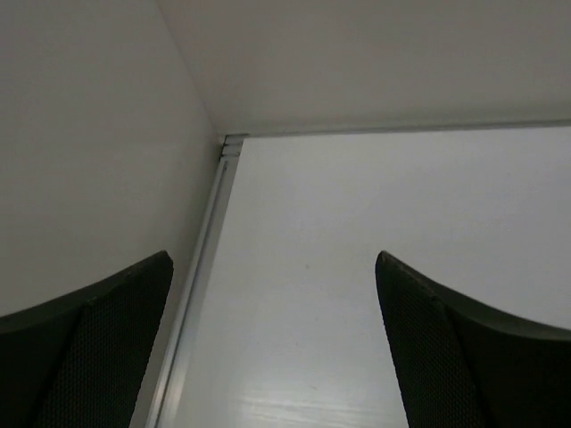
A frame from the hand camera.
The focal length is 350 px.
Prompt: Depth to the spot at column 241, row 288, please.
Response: 525 millimetres

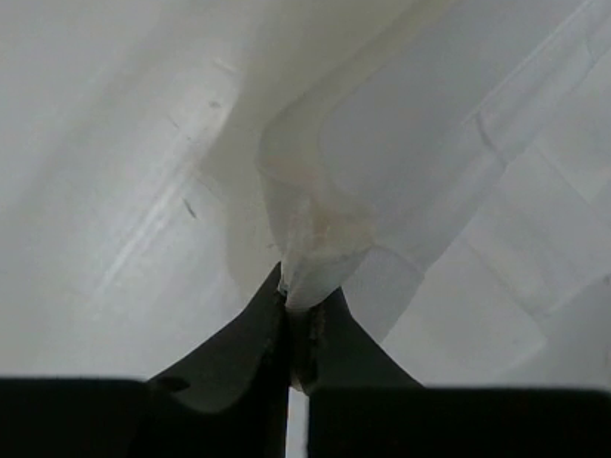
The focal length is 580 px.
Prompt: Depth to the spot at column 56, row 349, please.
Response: 286 millimetres

